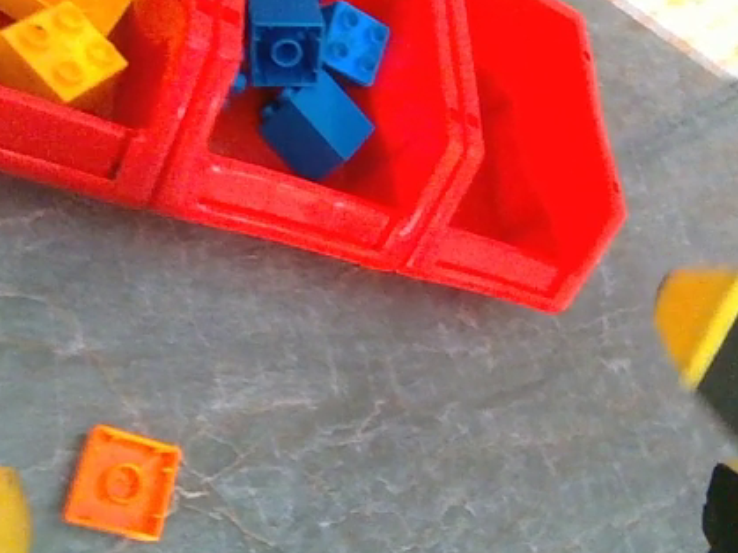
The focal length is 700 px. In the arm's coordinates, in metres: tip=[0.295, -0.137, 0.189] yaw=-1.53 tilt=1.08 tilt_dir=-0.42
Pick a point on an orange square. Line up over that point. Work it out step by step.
Orange square: pixel (124, 479)
Spot straight below the gripper: (14, 549)
Error right in the image ≈ 0.030 m
Error up in the image ≈ 0.023 m
Image right, in the arm's axes = (cos(yaw), sin(yaw)) = (cos(-1.53), sin(-1.53)) = (0.041, -0.999)
Image up, in the arm's axes = (-sin(yaw), cos(yaw)) = (0.999, 0.041)
Move = error right × image right + error up × image up = 0.030 × (0.041, -0.999) + 0.023 × (0.999, 0.041) = (0.024, -0.029) m
Goal = tip + move = (0.295, -0.137) + (0.024, -0.029) = (0.319, -0.166) m
Length of the move = √(0.024² + (-0.029)²) = 0.038 m
Already lined up (within 0.02 m)? 0.038 ≥ 0.02, so no
